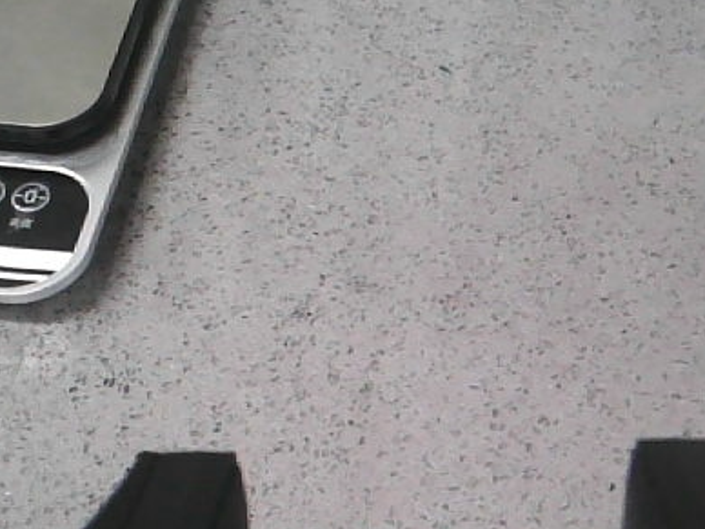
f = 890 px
Taking point x=373, y=435 as the reference, how far behind it is point x=133, y=60 in depth (centimeters)? Format: JSON Answer: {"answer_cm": 6.3}
Estimate depth: point x=620, y=346. (in centimeters) Format: JSON Answer: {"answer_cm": 29.5}
Estimate the true distance between point x=546, y=15 and point x=133, y=60. (in centimeters) Format: JSON Answer: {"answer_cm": 18.1}
Point x=35, y=164 and point x=429, y=117: how much farther off is the second one (centimeters)? Format: JSON Answer: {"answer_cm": 4.8}
Estimate the camera's range to point x=546, y=15. (in centimeters) Format: JSON Answer: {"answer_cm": 39.7}
How far away does point x=547, y=15 sit from the point where this was shot (centimeters)? Format: JSON Answer: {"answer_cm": 39.7}
Between point x=547, y=15 and point x=429, y=117, what's the distance (centimeters)? Format: JSON Answer: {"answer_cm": 8.6}
